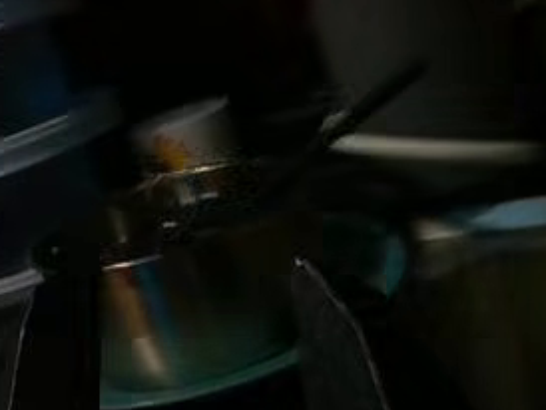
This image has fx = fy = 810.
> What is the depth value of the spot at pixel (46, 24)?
22.6 in
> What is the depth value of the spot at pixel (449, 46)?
19.9 in
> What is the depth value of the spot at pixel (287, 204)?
15.3 in
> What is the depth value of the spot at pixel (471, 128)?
20.4 in
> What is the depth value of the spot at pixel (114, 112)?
24.6 in
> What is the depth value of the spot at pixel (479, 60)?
20.2 in
